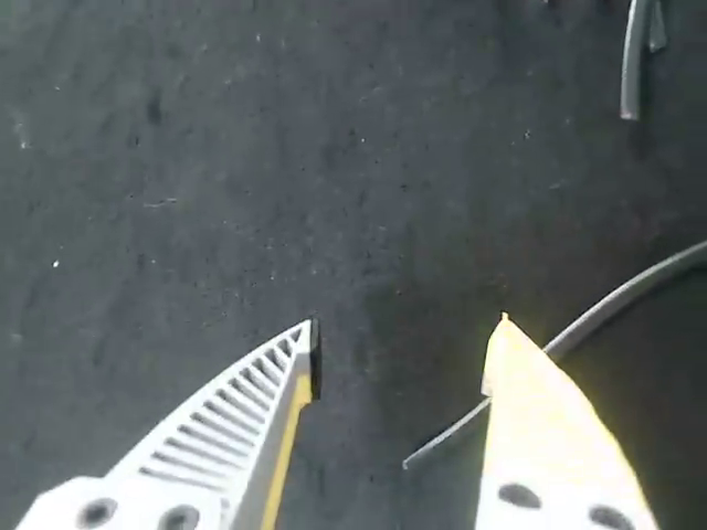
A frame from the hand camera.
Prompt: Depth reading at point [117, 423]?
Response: Point [117, 423] appears at a camera distance of 16.4cm.

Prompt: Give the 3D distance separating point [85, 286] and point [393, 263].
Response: The real-world distance between point [85, 286] and point [393, 263] is approximately 10.6cm.

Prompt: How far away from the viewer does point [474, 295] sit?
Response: Point [474, 295] lies at roughly 13.6cm from the camera.

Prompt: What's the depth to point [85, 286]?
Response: Looking through the camera, point [85, 286] is about 17.1cm away.

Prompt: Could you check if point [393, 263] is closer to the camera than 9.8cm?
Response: No.

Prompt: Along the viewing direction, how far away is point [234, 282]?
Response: The depth at point [234, 282] is 15.5cm.

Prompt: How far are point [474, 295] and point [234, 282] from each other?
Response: Measured point to point, point [474, 295] and point [234, 282] are 7.2cm apart.

